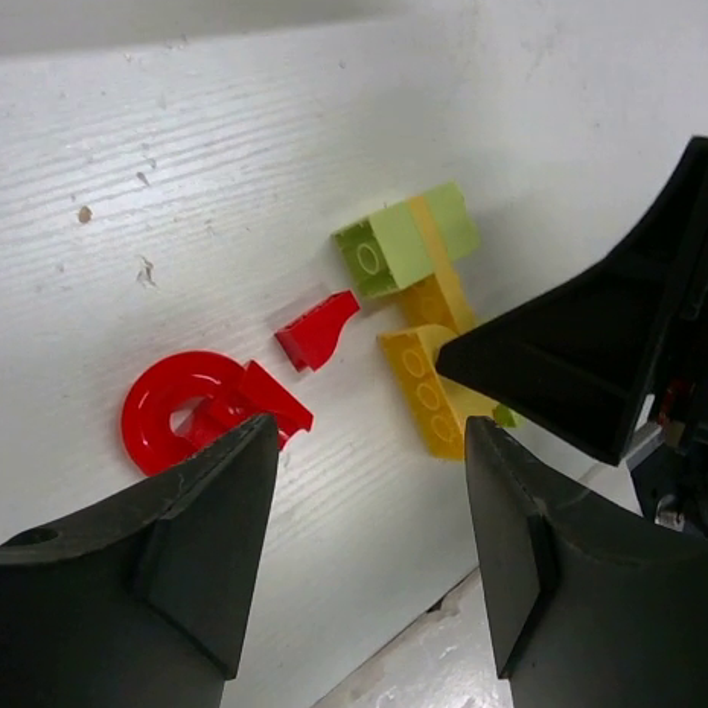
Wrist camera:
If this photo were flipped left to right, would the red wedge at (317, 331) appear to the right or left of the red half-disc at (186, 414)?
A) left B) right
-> A
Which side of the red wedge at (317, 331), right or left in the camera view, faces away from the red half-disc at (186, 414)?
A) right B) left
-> A
